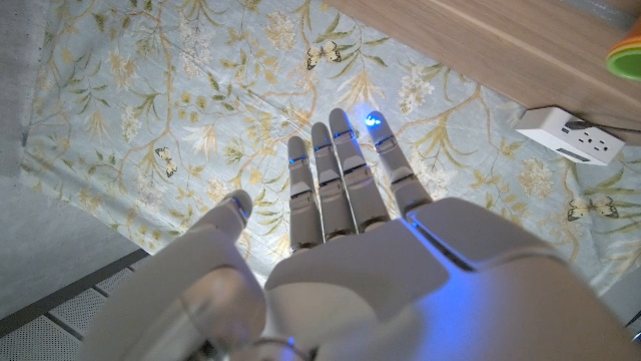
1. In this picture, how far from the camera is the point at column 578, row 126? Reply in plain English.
Relative to the camera, the point at column 578, row 126 sits at a depth of 0.403 m.
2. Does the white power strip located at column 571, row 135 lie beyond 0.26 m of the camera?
yes
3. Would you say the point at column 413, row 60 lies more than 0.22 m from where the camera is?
yes
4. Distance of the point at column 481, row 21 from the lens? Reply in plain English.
The point at column 481, row 21 sits 0.330 m from the camera.
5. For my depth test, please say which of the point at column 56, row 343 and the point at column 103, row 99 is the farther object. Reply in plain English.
Checking the point at column 56, row 343 against the point at column 103, row 99, the farther from the camera turns out to be the point at column 56, row 343.
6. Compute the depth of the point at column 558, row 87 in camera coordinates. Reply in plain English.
Along the camera's viewing axis, the point at column 558, row 87 is 0.375 m out.
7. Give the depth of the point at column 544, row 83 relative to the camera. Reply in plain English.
The camera's distance to the point at column 544, row 83 comes out to 0.384 m.
